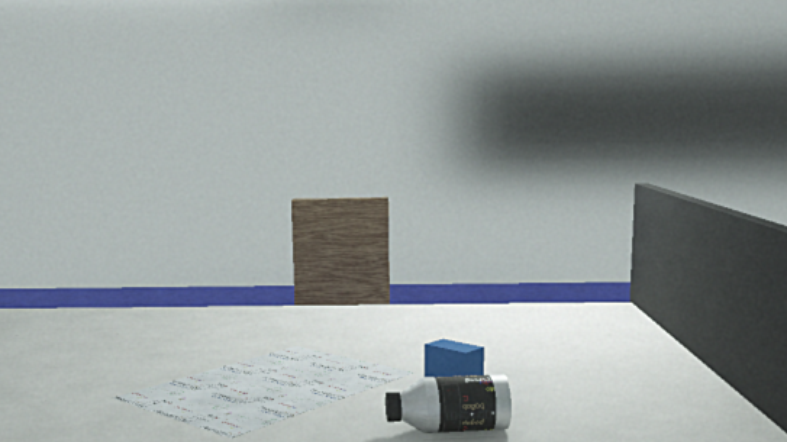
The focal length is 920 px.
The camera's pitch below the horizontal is 7 deg.
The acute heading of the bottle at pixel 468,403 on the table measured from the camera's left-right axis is 8 deg.
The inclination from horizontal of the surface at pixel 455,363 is 90 deg.
